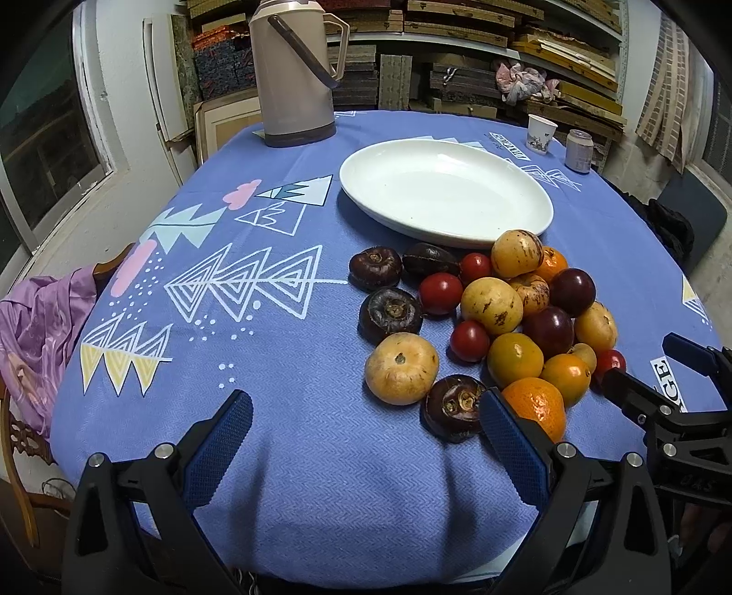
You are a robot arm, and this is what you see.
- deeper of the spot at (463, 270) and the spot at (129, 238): The spot at (129, 238).
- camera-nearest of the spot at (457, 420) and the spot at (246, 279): The spot at (457, 420).
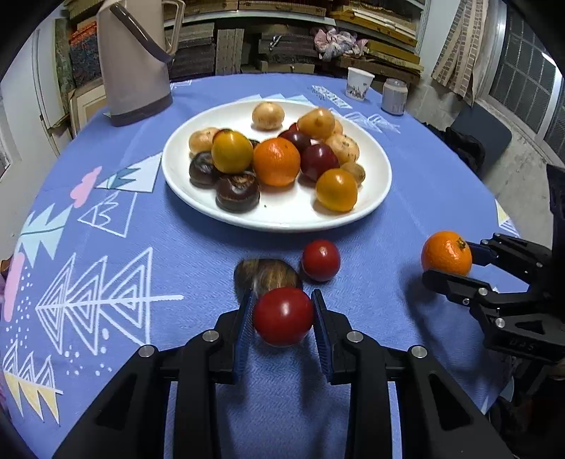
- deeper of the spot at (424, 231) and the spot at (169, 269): The spot at (424, 231).
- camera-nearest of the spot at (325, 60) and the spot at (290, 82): The spot at (290, 82).
